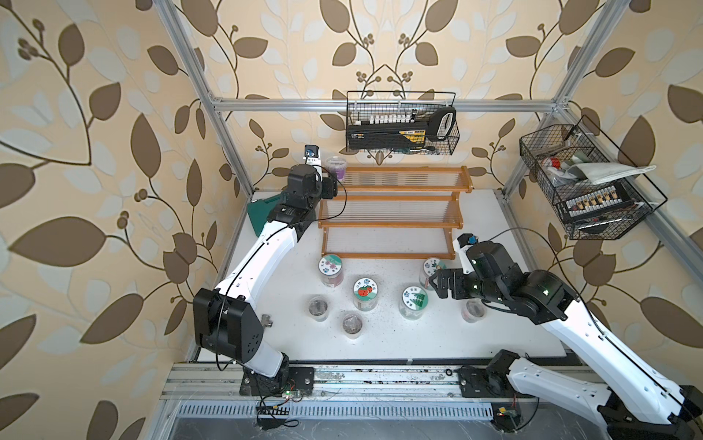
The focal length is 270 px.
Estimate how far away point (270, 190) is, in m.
1.264
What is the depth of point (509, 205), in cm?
124.0
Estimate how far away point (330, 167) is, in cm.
81.3
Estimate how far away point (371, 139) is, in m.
0.860
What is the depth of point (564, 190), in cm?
71.6
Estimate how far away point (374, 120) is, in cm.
84.5
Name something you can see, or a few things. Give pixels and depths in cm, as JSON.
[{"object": "box of small bottles", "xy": [608, 200], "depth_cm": 66.6}, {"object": "tomato lid seed jar", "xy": [365, 290], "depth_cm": 84.1}, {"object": "black saw handle", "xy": [438, 114], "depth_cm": 84.1}, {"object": "white paper bag", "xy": [597, 172], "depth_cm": 64.9}]
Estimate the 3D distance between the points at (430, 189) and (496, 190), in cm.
59.4
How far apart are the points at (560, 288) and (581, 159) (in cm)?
51.0
